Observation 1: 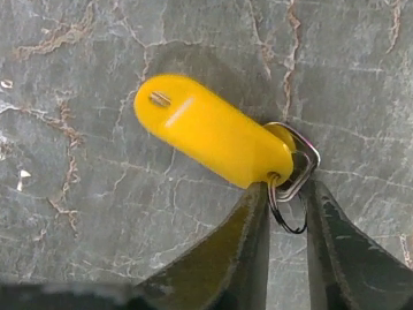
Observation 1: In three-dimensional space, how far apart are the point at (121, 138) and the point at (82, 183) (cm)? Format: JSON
{"value_cm": 2.3}

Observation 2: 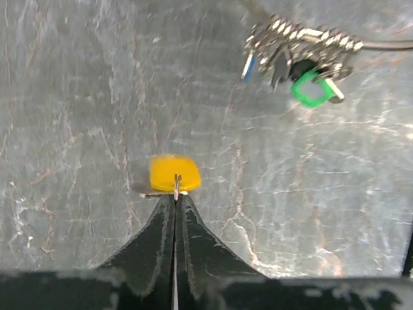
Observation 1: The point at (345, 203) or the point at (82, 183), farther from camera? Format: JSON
{"value": "point at (82, 183)"}

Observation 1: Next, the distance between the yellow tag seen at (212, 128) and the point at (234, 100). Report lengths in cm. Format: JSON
{"value_cm": 1.1}

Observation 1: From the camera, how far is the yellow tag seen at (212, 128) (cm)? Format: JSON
{"value_cm": 13.8}

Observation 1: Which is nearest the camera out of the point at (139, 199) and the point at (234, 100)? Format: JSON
{"value": "point at (234, 100)"}

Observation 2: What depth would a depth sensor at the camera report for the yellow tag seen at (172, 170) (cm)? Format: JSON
{"value_cm": 14.5}

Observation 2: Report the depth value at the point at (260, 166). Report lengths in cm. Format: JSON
{"value_cm": 29.1}

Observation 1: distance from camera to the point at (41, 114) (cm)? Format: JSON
{"value_cm": 16.4}

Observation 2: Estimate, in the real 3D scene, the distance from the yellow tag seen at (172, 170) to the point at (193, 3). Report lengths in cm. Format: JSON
{"value_cm": 19.1}

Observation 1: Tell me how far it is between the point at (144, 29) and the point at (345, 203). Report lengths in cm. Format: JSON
{"value_cm": 7.7}

